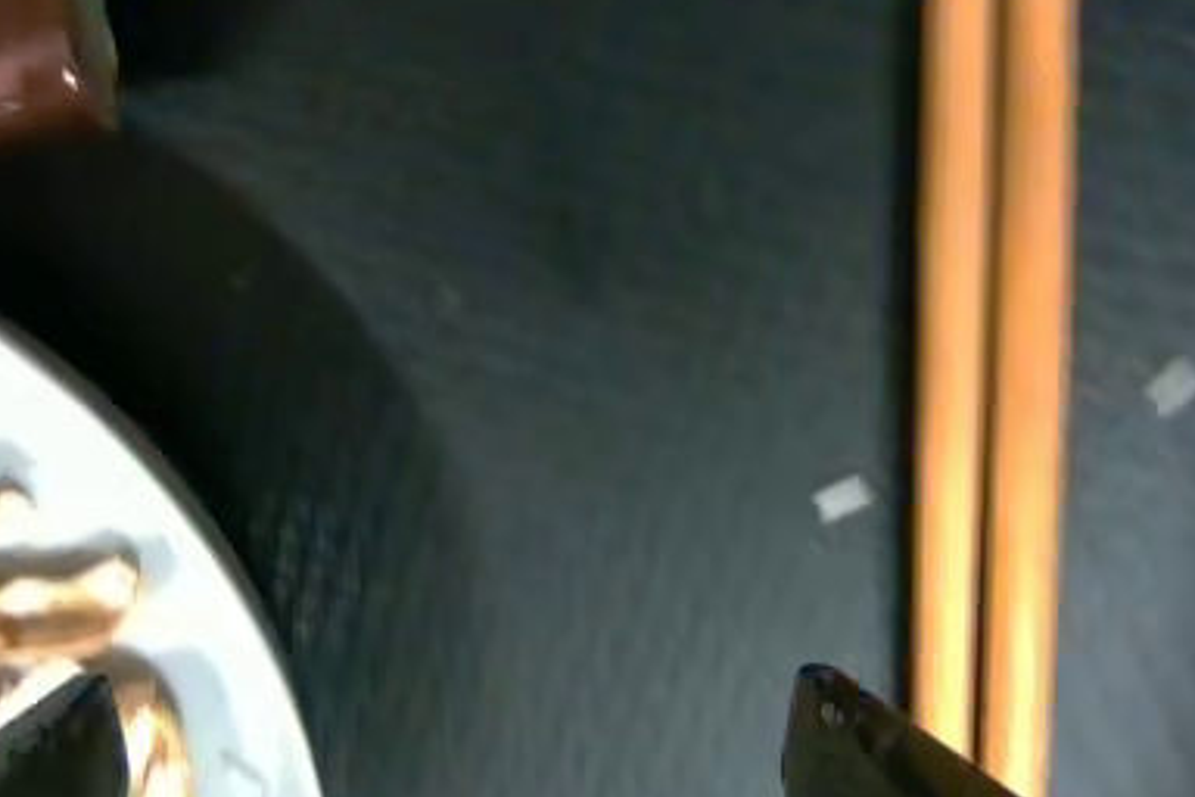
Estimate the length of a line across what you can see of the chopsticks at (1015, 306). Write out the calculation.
True size ≈ 1.9 cm
Edge pixels: (917, 304), (1072, 308)
Apparent size = √((1072 − 917)² + (308 − 304)²) = 155 px
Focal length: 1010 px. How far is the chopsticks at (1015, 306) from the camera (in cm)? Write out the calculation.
Depth = focal length × true size ÷ apparent size = 1010 × 1.9 ÷ 155 = 12.4 cm
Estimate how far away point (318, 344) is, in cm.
14.1
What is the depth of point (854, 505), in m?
0.139
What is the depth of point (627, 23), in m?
0.126
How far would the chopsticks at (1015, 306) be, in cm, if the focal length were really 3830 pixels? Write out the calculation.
Depth = focal length × true size ÷ apparent size = 3830 × 1.9 ÷ 155 = 46.9 cm
